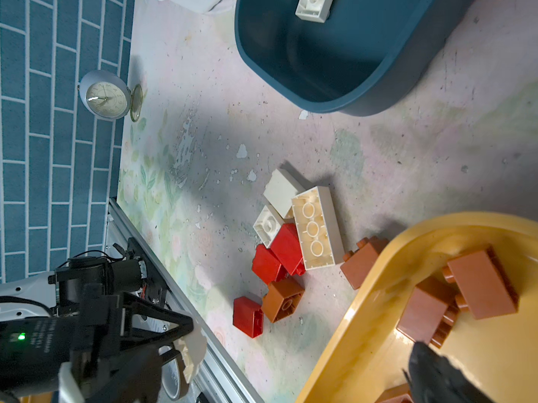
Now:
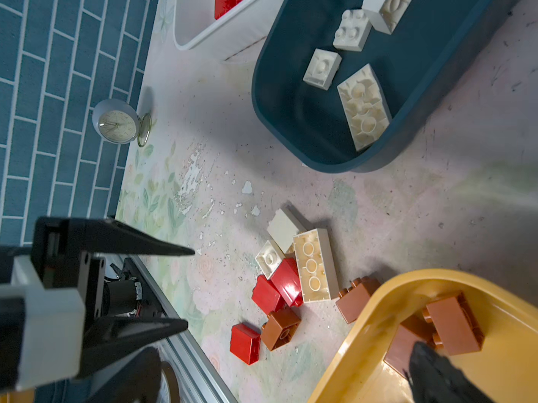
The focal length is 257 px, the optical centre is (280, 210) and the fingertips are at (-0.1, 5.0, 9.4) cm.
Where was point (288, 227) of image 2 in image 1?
[286, 189]
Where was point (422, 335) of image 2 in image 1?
[442, 298]
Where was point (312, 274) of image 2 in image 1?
[314, 238]
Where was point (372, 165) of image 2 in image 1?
[376, 101]
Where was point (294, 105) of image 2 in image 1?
[287, 47]
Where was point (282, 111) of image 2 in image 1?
[273, 54]
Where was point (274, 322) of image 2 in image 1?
[275, 293]
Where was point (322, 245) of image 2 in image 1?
[324, 205]
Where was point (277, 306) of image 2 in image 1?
[279, 276]
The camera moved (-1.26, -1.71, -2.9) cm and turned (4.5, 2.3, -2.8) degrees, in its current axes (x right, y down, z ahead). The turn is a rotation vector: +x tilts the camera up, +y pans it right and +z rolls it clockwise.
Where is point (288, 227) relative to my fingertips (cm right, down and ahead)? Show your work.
Match in image 1: (286, 189)
Lens distortion: small, but non-square pixels can throw off triangulation
Estimated depth ≈ 28.5 cm
Right of the camera ≈ 1.0 cm
Down from the camera ≈ 1.7 cm
Offset = (right, down, depth) - fingertips = (1.0, 1.7, 28.5) - (-0.1, 5.0, 9.4) = (1.1, -3.3, 19.1) cm
Is that point where the fingertips would close? no
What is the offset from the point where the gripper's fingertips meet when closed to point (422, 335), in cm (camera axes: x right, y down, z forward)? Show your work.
Match in image 1: (442, 298)
Lens distortion: small, but non-square pixels can throw off triangulation
Estimated depth ≈ 17.9 cm
Right of the camera ≈ 9.9 cm
Down from the camera ≈ 8.1 cm
Offset = (right, down, depth) - fingertips = (9.9, 8.1, 17.9) - (-0.1, 5.0, 9.4) = (10.0, 3.1, 8.5) cm
Is that point where the fingertips would close? no
